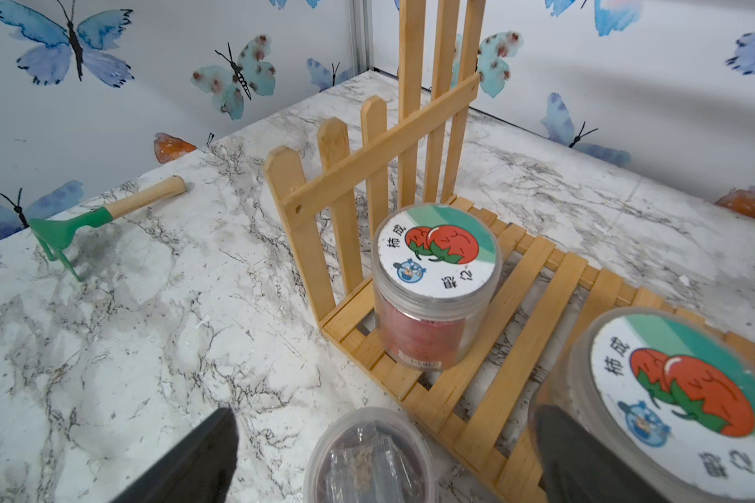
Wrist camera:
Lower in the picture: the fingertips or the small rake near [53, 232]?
the fingertips
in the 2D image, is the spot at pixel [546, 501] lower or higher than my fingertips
lower
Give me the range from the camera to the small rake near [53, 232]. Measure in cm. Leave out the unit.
31.9
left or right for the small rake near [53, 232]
left
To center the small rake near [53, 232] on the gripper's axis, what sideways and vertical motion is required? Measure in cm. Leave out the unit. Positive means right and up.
(-33.1, -4.2)
